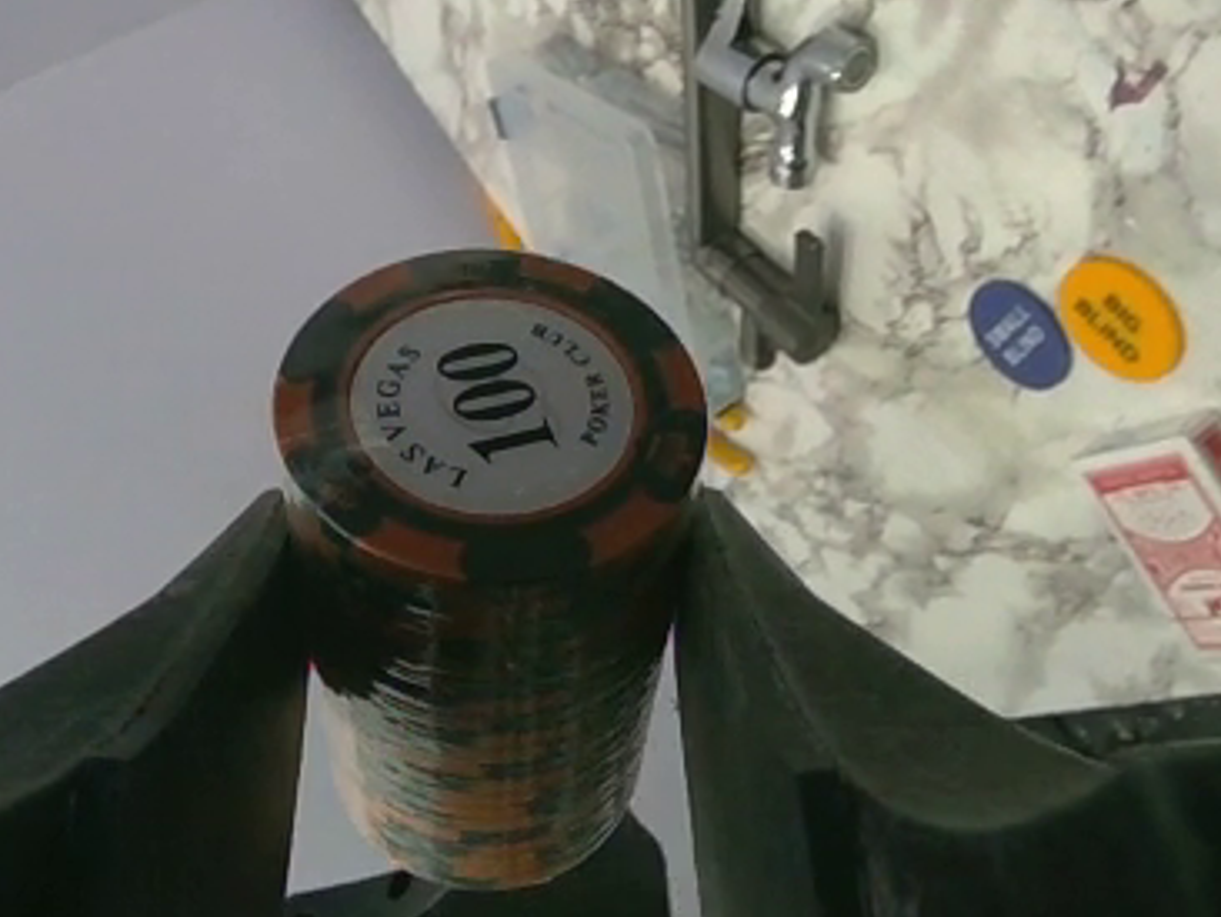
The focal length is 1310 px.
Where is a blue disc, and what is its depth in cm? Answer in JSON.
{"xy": [1019, 328], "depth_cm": 51.0}
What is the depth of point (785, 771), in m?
0.083
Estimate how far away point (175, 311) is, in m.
0.919
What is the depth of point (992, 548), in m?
0.613
